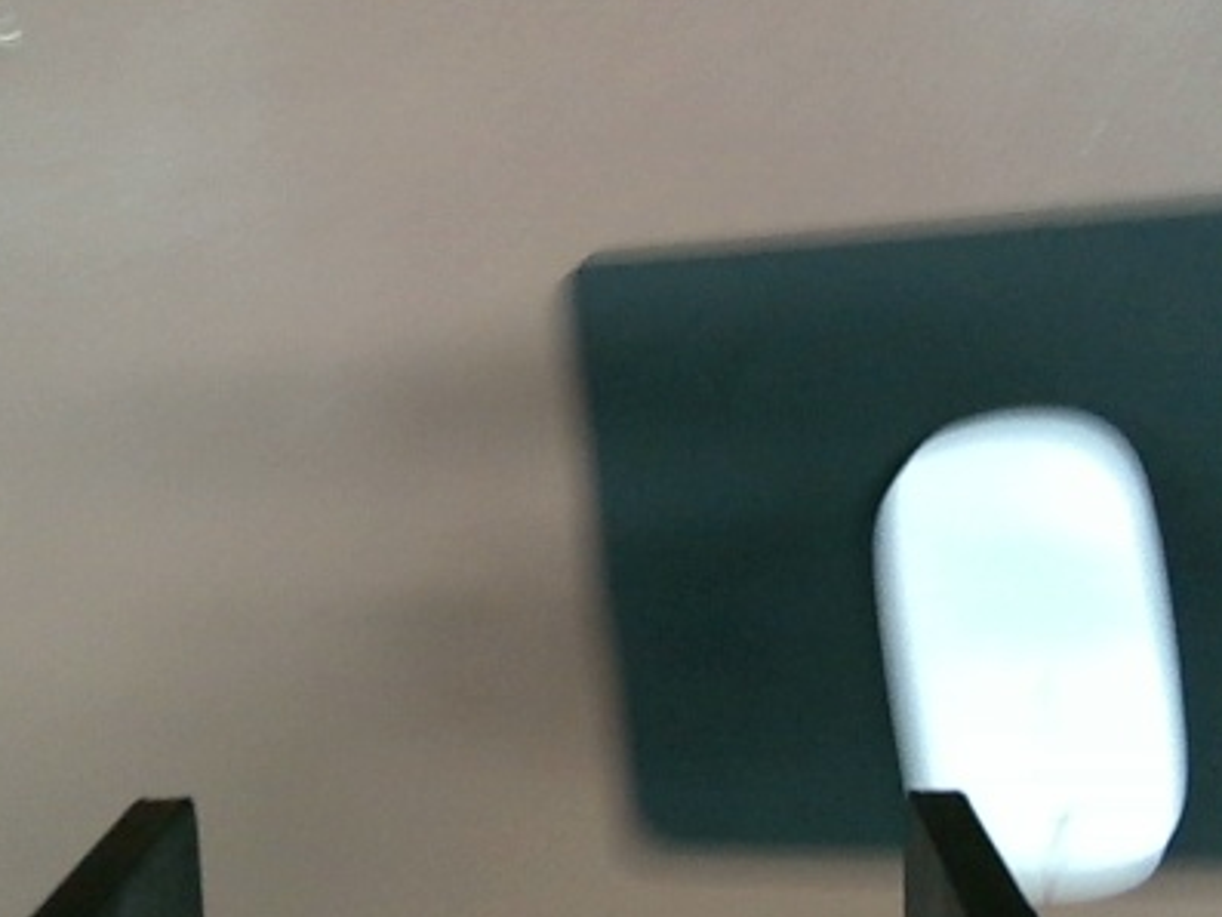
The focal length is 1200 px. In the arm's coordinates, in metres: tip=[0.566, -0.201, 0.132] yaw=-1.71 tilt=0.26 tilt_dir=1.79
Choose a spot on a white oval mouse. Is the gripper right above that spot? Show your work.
White oval mouse: at (1026, 598)
Where the gripper would land: (729, 512)
Error right in the picture ~ 0.070 m
Error up in the picture ~ -0.010 m
Picture right, in the arm's axes = (cos(yaw), sin(yaw)) = (cos(-1.71), sin(-1.71)) = (-0.139, -0.990)
Picture up, in the arm's axes = (-sin(yaw), cos(yaw)) = (0.990, -0.139)
Move = error right * picture right + error up * picture up = 0.070 * (-0.139, -0.990) + (-0.010) * (0.990, -0.139) = (-0.020, -0.068) m
Goal = tip + move = (0.566, -0.201) + (-0.020, -0.068) = (0.546, -0.269) m
Length of the move = sqrt((-0.020)**2 + (-0.068)**2) = 0.071 m
Lined up (within 0.02 m)? 0.071 >= 0.02, so no
